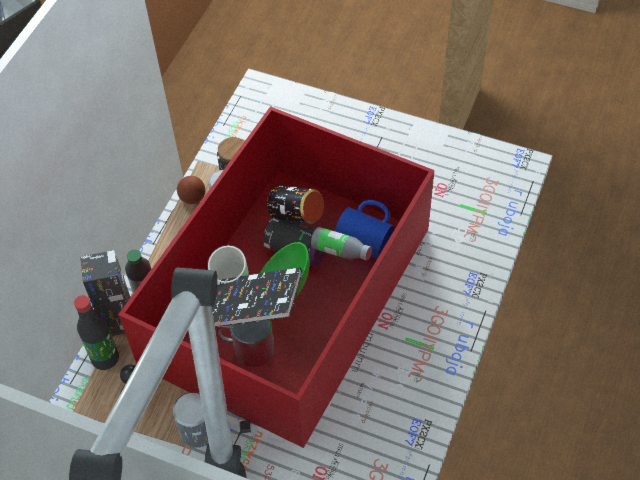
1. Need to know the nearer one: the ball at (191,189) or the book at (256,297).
The book.
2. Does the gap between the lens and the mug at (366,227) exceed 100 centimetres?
Yes.
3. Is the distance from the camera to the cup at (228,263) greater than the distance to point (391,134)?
No.
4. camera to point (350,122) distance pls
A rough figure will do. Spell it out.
Two hundred fifty-eight centimetres.
